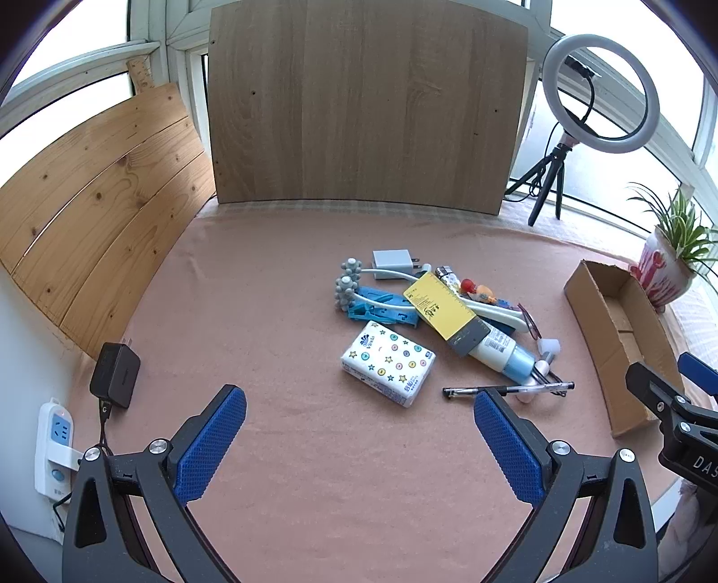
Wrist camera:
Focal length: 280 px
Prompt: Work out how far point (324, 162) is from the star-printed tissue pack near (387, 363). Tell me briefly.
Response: Straight line: 14.1 inches.

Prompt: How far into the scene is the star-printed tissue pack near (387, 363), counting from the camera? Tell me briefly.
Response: Approximately 9.5 inches.

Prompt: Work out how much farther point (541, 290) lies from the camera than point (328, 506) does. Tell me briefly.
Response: About 6.7 inches.

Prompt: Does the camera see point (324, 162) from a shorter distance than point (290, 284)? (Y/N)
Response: N

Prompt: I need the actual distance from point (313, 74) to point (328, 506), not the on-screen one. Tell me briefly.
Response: About 21.7 inches, straight-line.

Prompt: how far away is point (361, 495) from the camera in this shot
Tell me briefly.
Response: I'd say 7.5 inches.

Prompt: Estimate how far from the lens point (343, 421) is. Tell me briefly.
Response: That's 9.2 inches.

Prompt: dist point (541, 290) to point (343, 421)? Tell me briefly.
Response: About 13.3 inches, straight-line.

